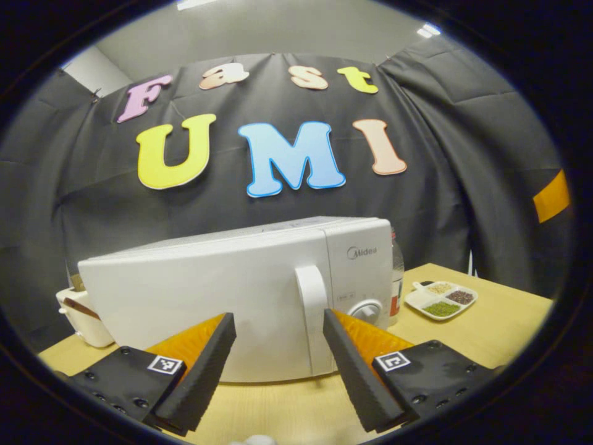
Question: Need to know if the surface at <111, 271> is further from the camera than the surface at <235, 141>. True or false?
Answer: false

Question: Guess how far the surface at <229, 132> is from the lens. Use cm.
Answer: ~63.3 cm

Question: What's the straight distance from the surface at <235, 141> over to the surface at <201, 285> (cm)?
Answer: ~62.5 cm

